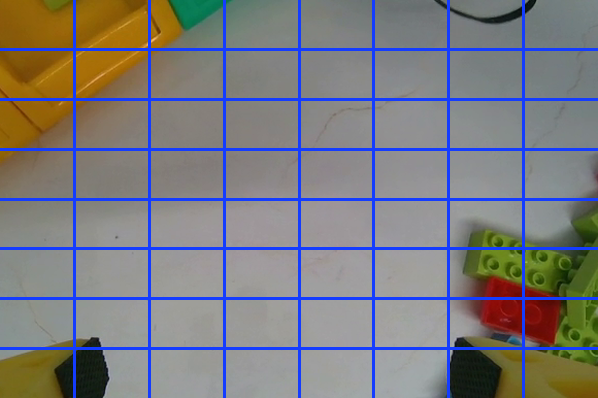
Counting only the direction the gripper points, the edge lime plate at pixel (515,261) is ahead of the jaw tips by 6.4 inches.
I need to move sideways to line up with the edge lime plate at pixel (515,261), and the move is 6.5 inches right.
